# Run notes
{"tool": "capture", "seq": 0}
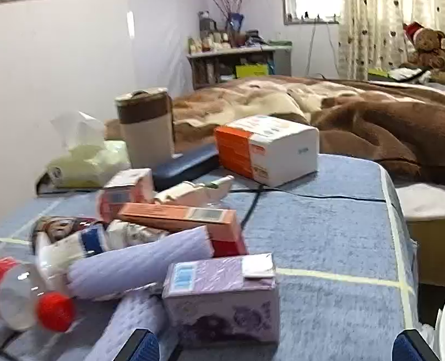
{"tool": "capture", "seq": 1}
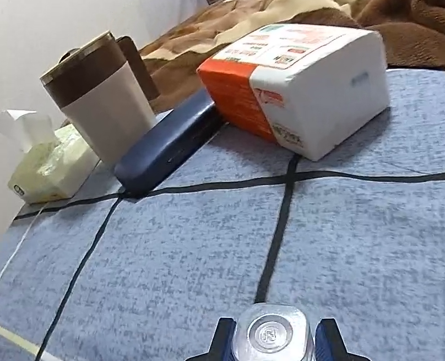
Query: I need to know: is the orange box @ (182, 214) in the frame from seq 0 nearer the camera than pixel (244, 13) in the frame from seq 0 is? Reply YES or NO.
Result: YES
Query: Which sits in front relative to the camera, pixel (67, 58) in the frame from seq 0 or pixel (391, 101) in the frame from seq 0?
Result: I'd say pixel (391, 101) in the frame from seq 0.
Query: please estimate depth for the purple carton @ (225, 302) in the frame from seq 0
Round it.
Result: Roughly 0.2 m from the viewpoint.
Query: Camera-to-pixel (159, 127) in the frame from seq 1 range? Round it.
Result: That's 0.3 m.
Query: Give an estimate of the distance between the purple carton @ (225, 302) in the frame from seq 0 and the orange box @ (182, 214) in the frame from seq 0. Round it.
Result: 0.1 m
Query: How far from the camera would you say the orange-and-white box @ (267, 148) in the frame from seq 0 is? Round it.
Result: 0.4 m from the camera.
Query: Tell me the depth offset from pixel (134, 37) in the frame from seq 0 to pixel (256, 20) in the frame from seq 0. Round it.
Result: by 0.7 m
